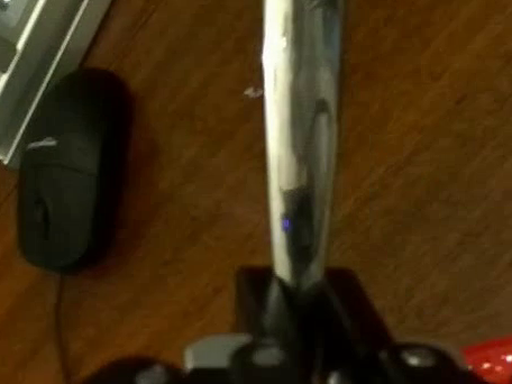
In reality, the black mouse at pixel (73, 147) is 53 mm wide.
